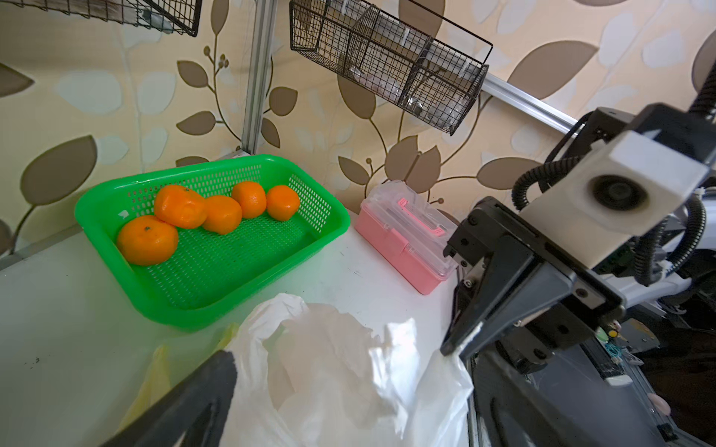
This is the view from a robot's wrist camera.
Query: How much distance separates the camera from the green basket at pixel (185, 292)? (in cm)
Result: Approx. 39.2 centimetres.
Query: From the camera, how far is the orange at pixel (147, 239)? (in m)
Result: Approx. 0.375 metres.
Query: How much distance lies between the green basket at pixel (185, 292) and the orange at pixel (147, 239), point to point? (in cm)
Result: Approx. 9.2 centimetres.
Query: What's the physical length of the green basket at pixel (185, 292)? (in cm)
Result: Approx. 37.7 centimetres.
